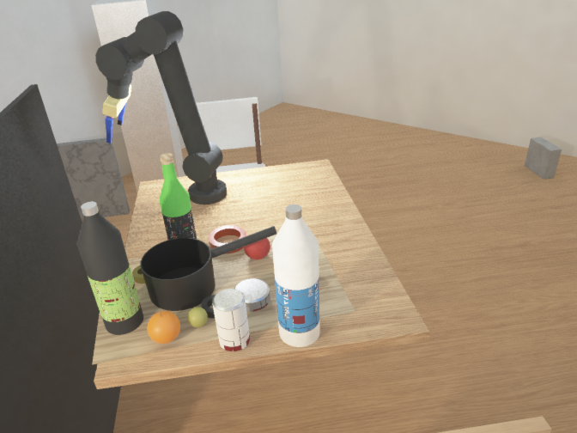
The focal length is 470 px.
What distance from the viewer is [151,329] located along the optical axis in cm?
97.2

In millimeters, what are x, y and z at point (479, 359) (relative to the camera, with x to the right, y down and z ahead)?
(810, 608, 2046)

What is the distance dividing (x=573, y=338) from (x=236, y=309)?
1.845 metres

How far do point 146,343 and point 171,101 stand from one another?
2.371ft

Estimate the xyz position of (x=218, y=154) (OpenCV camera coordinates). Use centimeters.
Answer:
(-22.7, -20.1, 150.4)

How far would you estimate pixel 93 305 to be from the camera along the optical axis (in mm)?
1744

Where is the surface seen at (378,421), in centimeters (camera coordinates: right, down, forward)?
(34.0, 78.0, 180.9)

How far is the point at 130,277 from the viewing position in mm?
1001

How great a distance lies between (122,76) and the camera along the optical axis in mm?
1307

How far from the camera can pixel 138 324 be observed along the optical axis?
1.048 metres

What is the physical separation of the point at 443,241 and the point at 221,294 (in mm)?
2108

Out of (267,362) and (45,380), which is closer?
(267,362)

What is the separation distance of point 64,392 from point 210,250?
0.706 metres

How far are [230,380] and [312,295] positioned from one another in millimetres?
1235

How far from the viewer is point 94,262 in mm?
924

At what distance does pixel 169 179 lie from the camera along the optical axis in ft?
3.723

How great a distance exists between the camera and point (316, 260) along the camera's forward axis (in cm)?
89.5

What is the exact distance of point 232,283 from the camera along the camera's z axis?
46.06 inches

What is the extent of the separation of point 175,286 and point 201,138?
0.555 m
